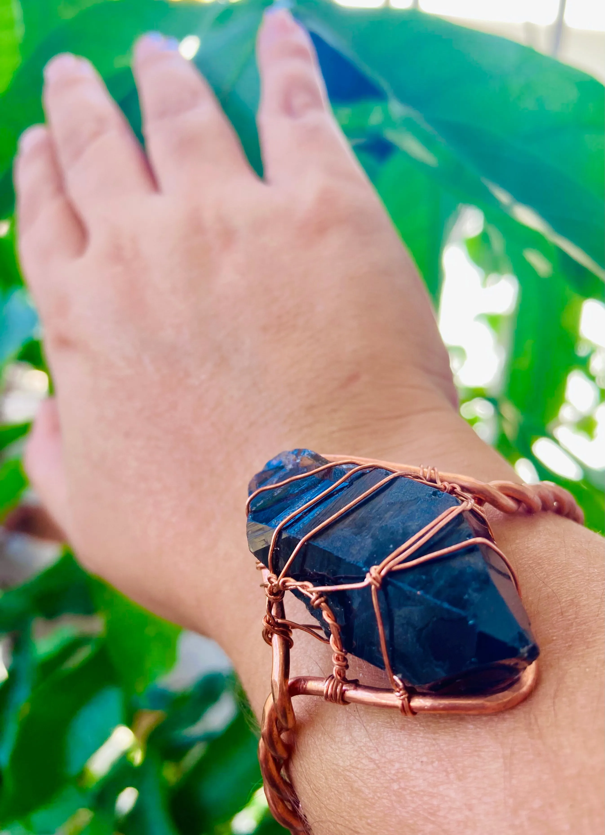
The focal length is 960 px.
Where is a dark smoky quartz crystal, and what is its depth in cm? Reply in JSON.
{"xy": [415, 602], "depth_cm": 13.3}
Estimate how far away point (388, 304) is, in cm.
19.4
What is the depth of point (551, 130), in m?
0.198
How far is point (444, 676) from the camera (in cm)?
13.3
